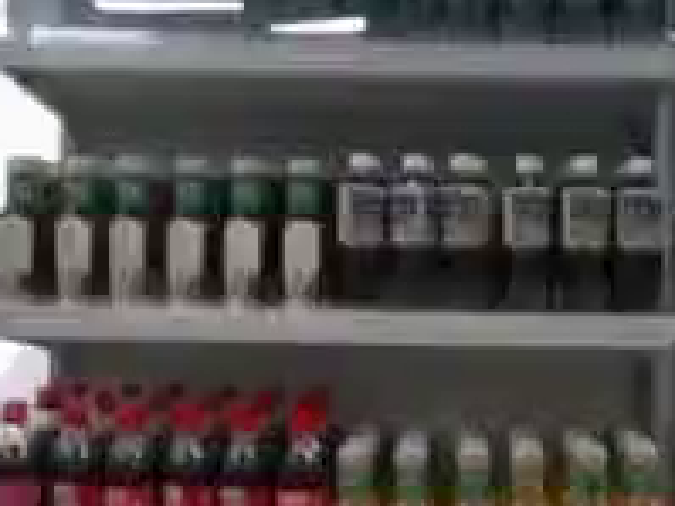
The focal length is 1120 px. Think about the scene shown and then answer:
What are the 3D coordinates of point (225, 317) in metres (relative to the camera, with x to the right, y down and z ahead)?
(-0.133, 0.081, 1.396)

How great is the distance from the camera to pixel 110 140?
1.835 m

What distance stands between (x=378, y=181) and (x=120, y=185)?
0.327 metres

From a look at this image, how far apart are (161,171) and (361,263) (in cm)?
28.0

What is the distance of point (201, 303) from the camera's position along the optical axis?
1443 mm

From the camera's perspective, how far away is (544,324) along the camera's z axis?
1.343m

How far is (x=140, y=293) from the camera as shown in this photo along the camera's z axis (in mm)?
1455

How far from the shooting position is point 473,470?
1.363 meters

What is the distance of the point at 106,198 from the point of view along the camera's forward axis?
1476 millimetres

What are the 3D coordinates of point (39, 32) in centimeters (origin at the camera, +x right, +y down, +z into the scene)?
(-37.7, -27.8, 152.3)

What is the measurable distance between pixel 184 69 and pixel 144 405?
43.2 cm

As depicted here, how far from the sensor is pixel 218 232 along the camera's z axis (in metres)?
1.460

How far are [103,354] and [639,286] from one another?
810 mm

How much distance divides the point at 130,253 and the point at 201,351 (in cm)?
28.3

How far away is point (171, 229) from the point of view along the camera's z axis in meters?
1.448

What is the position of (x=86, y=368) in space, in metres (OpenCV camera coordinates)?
(-0.376, 0.178, 1.743)

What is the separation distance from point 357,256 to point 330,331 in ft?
0.368

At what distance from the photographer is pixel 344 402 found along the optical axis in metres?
1.660
